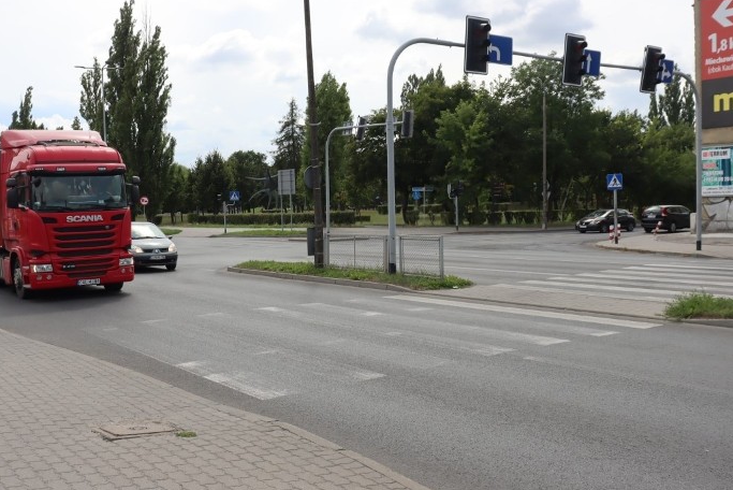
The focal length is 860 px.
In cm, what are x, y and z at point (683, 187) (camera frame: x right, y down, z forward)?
(2729, -495, 7545)

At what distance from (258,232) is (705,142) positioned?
26815 mm

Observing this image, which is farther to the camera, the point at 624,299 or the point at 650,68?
the point at 650,68

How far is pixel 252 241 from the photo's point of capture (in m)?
47.4

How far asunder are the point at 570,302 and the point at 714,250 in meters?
17.5

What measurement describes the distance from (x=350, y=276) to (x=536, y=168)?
4724cm

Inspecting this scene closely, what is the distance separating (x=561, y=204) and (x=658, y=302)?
60371 mm

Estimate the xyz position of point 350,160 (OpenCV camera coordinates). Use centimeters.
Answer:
(-129, -669, 6852)

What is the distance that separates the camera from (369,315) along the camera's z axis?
14.2m

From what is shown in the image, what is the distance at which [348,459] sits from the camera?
575 cm

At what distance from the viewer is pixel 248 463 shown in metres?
5.60

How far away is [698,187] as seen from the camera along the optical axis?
101 feet

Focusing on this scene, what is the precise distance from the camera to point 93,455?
18.9ft

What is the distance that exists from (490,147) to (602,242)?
26.2 metres

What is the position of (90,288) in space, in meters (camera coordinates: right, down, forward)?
(-6.52, 1.03, 20.15)

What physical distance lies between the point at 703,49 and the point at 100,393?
38.2 meters

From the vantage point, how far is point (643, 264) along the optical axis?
2487 centimetres

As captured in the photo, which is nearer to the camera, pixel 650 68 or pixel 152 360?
pixel 152 360

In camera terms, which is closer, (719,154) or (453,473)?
(453,473)

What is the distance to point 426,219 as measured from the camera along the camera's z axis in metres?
75.3

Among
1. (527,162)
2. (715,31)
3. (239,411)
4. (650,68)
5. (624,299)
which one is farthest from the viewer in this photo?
(527,162)

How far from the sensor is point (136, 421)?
6.77 metres

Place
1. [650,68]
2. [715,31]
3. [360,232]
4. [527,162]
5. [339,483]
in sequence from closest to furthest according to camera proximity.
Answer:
[339,483] < [650,68] < [715,31] < [360,232] < [527,162]
